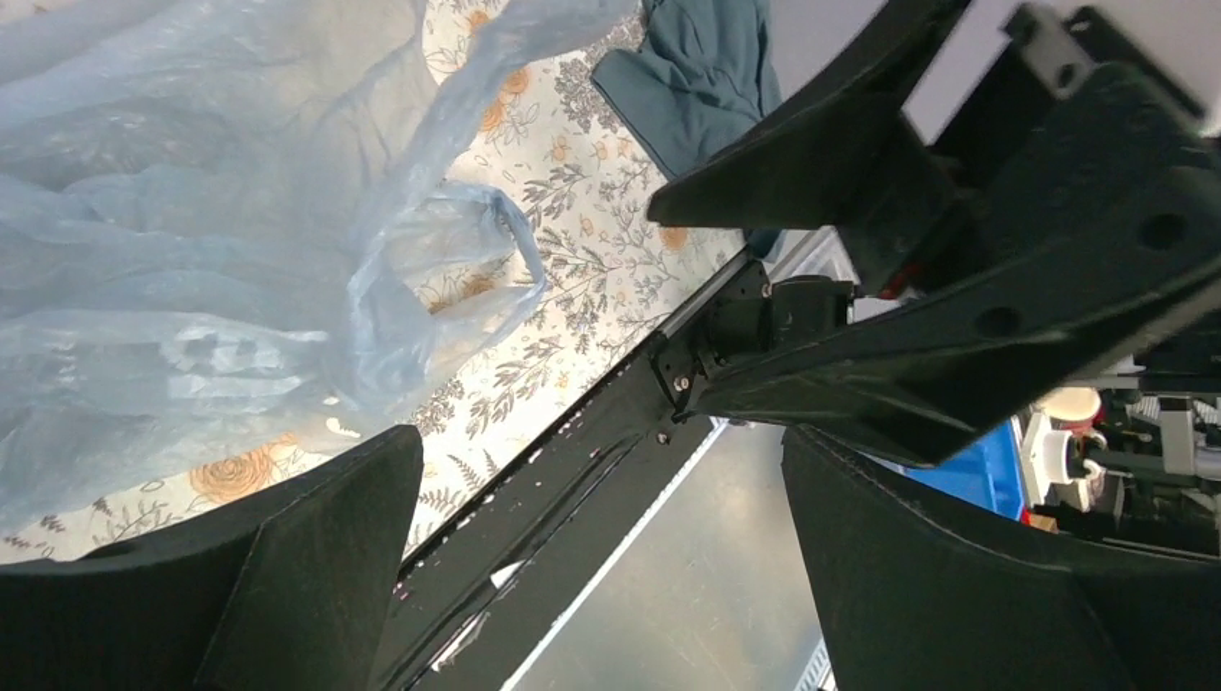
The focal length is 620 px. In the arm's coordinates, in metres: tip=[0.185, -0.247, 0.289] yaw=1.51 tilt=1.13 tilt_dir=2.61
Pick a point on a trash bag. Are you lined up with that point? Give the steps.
Trash bag: pixel (235, 133)
Spot straight below the gripper: (275, 407)
Offset right in the picture ~ -0.027 m
Offset up in the picture ~ 0.150 m
Picture right, in the arm's axes = (cos(yaw), sin(yaw)) = (cos(1.51), sin(1.51)) = (0.061, 0.998)
Picture up, in the arm's axes = (-sin(yaw), cos(yaw)) = (-0.998, 0.061)
Move = offset right * picture right + offset up * picture up = -0.027 * (0.061, 0.998) + 0.150 * (-0.998, 0.061) = (-0.151, -0.018) m
Goal = tip + move = (0.185, -0.247) + (-0.151, -0.018) = (0.034, -0.265) m
Distance to move = sqrt((-0.151)**2 + (-0.018)**2) = 0.152 m
Lined up (within 0.02 m)? 0.152 >= 0.02, so no
